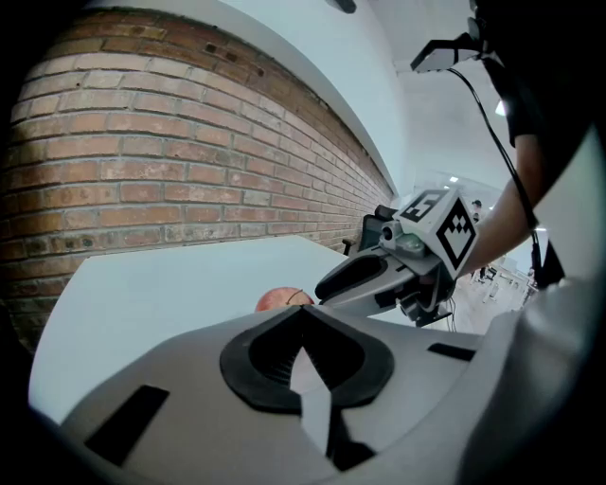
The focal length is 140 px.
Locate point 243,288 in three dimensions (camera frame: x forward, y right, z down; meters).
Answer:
(0.271, -0.122, 0.097)

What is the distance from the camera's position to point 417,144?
2.15 metres

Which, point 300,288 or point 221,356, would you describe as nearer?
point 221,356

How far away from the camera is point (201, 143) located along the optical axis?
0.30 metres

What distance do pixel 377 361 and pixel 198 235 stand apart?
1.610 feet

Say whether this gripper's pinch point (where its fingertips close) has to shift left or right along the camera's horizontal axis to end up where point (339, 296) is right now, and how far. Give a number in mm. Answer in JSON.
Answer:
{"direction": "right", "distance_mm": 27}

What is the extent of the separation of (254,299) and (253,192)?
0.37 metres

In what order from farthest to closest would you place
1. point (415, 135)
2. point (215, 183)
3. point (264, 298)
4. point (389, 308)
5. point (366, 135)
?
point (415, 135) → point (366, 135) → point (215, 183) → point (264, 298) → point (389, 308)

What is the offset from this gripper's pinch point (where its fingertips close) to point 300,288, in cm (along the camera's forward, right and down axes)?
(20.6, -1.4, 5.5)

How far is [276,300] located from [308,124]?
711 mm

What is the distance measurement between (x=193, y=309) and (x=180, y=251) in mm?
234

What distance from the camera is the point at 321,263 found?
1.514 feet

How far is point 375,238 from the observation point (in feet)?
4.19

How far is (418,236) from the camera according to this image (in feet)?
0.40

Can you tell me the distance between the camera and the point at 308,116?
0.52m

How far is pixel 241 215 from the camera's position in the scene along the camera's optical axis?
0.47 meters

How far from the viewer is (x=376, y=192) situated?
1.60 metres

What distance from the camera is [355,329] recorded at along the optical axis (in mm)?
69

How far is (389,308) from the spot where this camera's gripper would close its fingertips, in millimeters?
80

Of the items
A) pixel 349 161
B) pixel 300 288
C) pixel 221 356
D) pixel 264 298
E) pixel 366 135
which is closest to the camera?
pixel 221 356

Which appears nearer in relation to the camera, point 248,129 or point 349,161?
point 248,129

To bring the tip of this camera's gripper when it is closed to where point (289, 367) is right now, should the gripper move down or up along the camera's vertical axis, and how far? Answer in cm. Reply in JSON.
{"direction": "down", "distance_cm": 3.8}

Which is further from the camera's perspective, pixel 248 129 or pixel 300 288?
pixel 248 129

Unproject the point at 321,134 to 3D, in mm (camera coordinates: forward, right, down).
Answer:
(621, 91, -535)

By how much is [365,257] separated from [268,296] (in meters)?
0.13

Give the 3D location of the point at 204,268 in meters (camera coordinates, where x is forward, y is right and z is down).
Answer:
(0.295, -0.234, 0.065)

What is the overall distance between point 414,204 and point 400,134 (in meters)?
1.99
